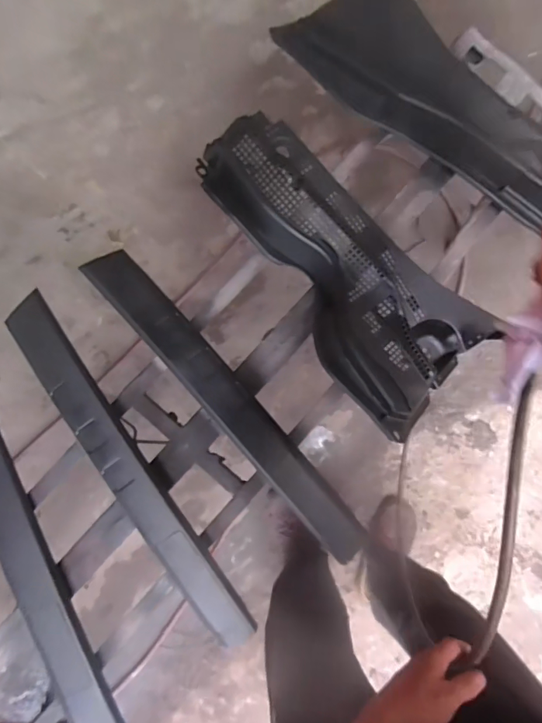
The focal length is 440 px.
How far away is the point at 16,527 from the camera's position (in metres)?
0.638

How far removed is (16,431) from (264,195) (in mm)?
877

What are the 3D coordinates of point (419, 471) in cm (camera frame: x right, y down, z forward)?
(41.3, 30.6, 122.8)

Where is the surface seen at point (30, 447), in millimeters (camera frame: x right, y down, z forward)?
(-608, 218, 1116)

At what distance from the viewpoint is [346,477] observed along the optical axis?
1.206 meters

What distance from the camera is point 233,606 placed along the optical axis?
674 mm

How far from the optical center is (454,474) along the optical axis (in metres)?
1.173

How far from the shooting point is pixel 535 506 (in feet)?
3.909

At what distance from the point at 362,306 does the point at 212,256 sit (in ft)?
2.023

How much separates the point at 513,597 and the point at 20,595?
1189 mm

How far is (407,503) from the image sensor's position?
3.805 feet

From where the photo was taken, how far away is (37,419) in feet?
3.714

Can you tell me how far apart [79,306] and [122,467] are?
64.1cm

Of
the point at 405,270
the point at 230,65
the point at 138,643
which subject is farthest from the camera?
the point at 230,65

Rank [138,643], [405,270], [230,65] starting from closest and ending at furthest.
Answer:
1. [405,270]
2. [138,643]
3. [230,65]

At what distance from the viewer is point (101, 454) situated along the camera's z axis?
0.650 meters

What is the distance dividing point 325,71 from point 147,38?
72.8 cm

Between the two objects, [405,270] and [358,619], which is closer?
[405,270]

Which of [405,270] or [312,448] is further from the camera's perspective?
[312,448]

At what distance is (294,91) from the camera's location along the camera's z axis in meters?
1.245

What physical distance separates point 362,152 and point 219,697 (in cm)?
129.5

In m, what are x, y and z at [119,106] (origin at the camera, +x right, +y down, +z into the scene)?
(-0.399, -0.671, 1.165)

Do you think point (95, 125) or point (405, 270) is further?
point (95, 125)
